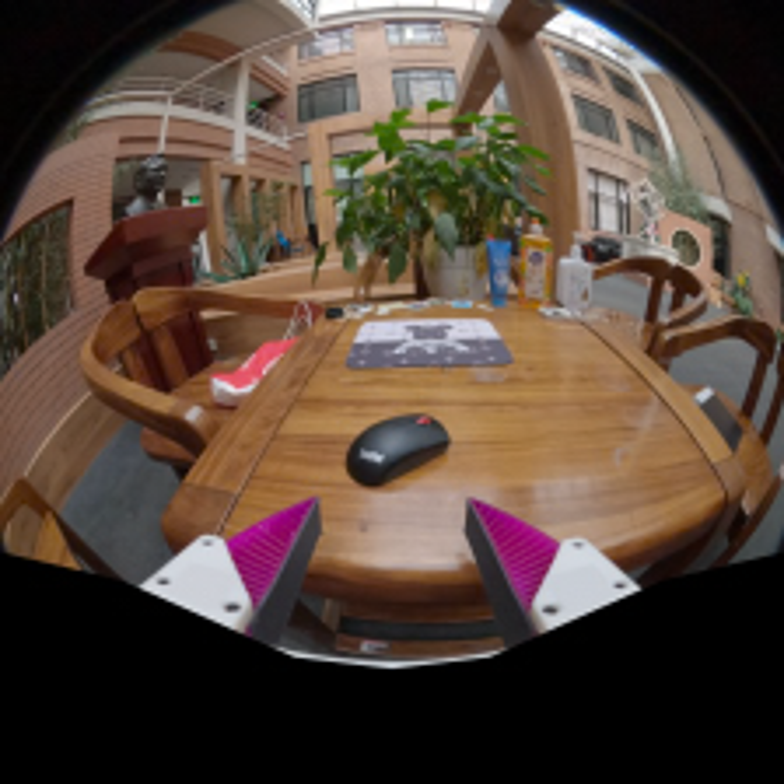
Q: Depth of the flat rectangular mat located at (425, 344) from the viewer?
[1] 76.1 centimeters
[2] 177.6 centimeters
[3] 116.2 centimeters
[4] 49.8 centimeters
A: 4
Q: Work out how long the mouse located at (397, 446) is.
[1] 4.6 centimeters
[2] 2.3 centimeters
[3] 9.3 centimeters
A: 3
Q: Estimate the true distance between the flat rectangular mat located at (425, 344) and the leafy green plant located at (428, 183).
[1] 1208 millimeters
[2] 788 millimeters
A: 2
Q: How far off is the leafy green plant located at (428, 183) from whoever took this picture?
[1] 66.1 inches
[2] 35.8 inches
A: 2
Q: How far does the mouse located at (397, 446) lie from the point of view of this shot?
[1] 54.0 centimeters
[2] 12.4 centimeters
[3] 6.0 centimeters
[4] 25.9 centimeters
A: 4
